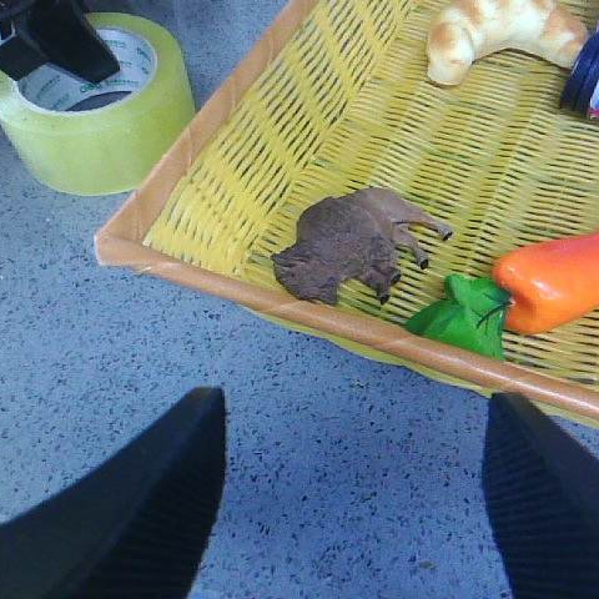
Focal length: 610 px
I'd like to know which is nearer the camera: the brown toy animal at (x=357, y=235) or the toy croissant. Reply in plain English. The brown toy animal.
